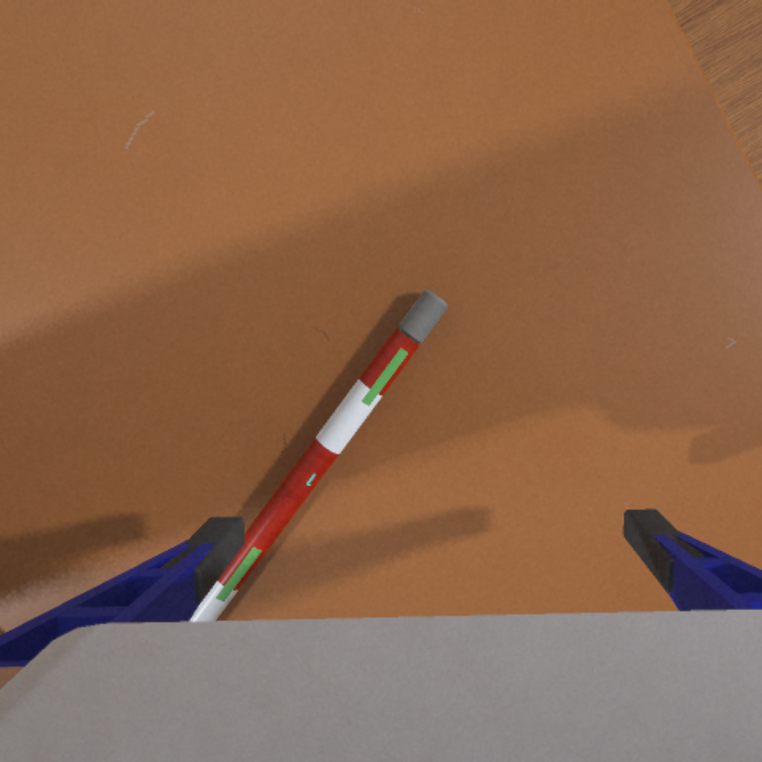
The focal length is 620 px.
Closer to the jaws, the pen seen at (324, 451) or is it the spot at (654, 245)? the pen seen at (324, 451)
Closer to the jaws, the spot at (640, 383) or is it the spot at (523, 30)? the spot at (640, 383)
